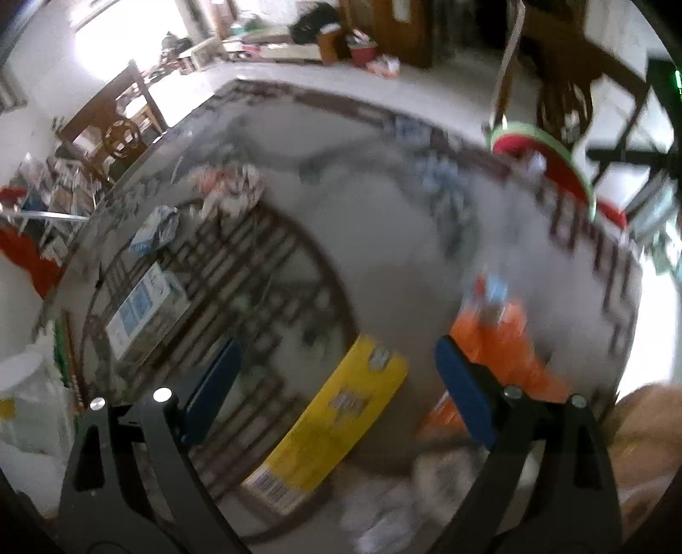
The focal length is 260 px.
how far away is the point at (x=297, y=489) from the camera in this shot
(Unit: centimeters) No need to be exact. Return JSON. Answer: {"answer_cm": 11}
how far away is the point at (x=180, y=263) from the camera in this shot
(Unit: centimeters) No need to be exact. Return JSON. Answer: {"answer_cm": 27}
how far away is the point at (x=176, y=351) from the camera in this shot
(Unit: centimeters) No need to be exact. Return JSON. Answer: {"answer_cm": 23}
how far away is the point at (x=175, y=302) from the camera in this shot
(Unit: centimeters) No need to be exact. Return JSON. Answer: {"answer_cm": 22}
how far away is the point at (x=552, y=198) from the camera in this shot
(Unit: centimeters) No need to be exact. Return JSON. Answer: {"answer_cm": 23}
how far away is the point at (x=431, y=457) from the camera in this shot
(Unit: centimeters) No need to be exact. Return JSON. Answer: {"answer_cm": 16}
